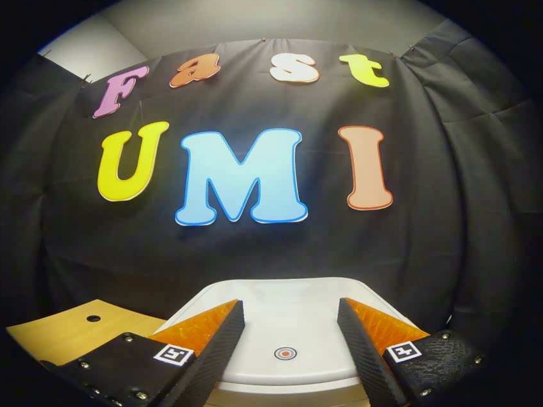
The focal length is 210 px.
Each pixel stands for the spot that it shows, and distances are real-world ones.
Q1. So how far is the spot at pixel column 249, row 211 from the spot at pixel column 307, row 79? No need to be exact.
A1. ~580 mm

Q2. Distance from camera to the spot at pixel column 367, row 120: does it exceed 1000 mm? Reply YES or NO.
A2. NO

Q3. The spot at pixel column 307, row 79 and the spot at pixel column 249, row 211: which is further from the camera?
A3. the spot at pixel column 307, row 79

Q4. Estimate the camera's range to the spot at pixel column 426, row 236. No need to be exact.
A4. ~498 mm

